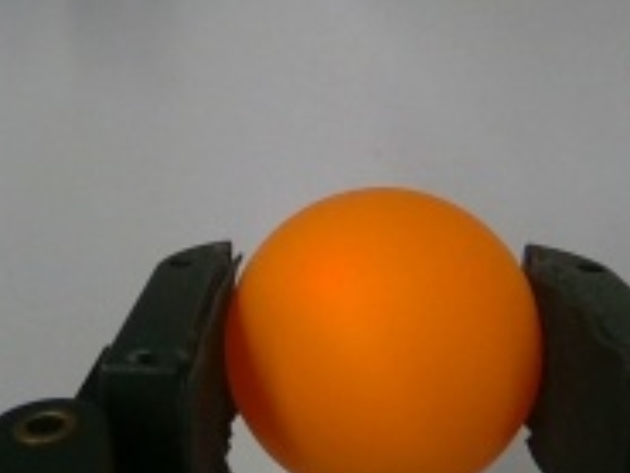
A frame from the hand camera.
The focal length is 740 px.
Is the spot at pixel (52, 386) further away from the camera than the spot at pixel (28, 32)?
Answer:
no
Locate an orange ball with one point.
Answer:
(383, 345)
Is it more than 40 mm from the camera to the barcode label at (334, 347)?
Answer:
not in frame
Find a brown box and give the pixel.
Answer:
no brown box in view
